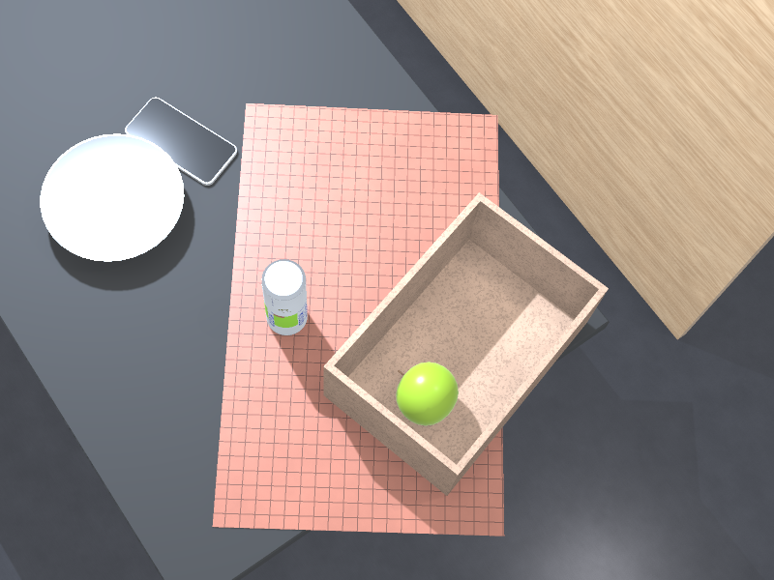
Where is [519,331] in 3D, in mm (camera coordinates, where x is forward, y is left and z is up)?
(1473, -172, -54)

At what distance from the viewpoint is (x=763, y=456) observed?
207.7 cm

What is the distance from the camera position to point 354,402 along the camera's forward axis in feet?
4.426

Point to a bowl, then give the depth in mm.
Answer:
(111, 197), 1513 mm

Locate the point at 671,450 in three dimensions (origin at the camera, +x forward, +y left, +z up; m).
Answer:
(2.072, -0.523, -0.296)

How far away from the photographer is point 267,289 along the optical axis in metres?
1.337

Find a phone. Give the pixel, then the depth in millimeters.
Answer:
(183, 140), 1546 millimeters

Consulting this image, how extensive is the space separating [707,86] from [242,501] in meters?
0.887

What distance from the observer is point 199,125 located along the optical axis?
1.556m

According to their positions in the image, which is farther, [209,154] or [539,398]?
[539,398]

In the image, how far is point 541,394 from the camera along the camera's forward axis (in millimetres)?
2098

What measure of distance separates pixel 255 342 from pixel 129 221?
241 mm

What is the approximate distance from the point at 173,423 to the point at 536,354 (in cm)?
47.1

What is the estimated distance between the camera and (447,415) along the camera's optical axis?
1.384 meters

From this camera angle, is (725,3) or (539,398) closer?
(725,3)

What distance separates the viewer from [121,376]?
4.681 feet

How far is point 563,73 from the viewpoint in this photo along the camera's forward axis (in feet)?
6.469

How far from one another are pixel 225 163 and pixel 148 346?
0.275 meters
